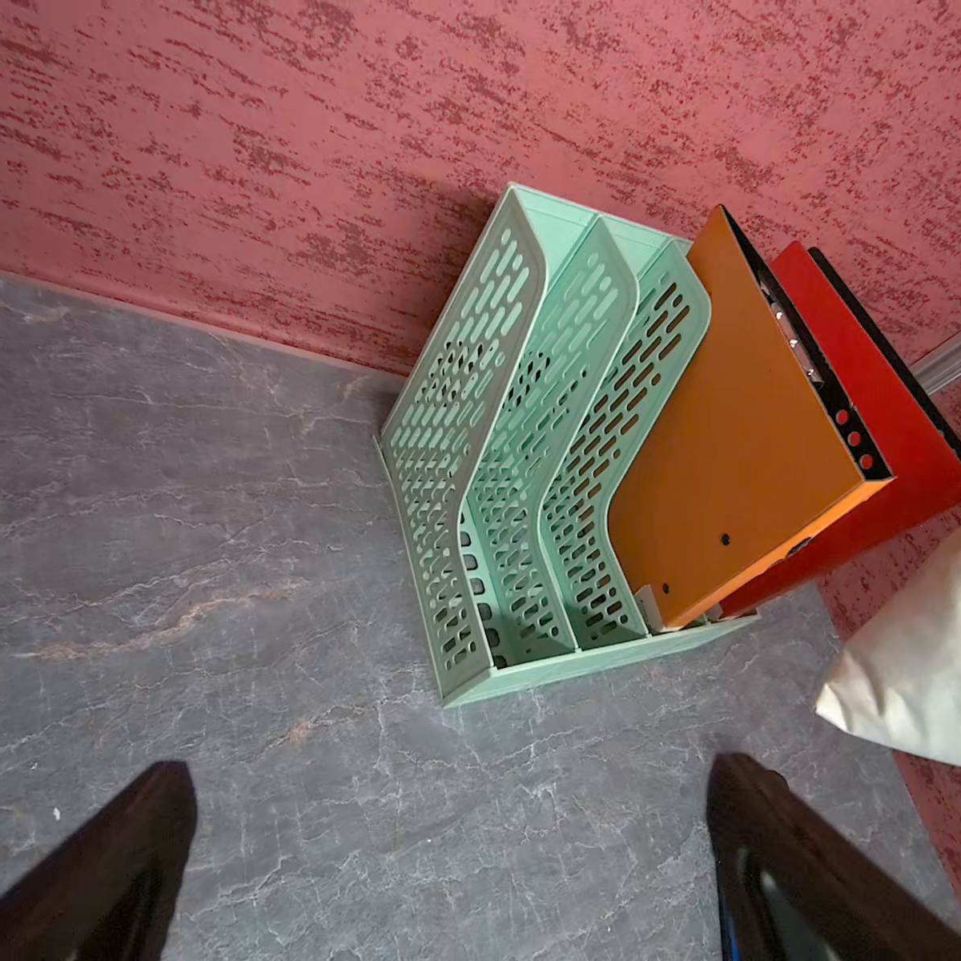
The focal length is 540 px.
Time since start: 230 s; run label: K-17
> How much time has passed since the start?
230 s
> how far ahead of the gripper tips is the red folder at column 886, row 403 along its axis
0.307 m
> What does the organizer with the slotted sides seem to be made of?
It seems to be made of plastic.
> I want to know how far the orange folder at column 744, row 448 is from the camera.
0.371 m
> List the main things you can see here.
File organizer, two folders, pale creased item, gripper fingers
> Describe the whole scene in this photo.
A pale green file organizer stands on a grey marbled surface against a mottled pinkish-red wall. An orange folder and a red folder lean in its right side, while the sections to the left are empty. Dark gripper fingers show at the bottom corners, and something pale and creased pokes in from the right.
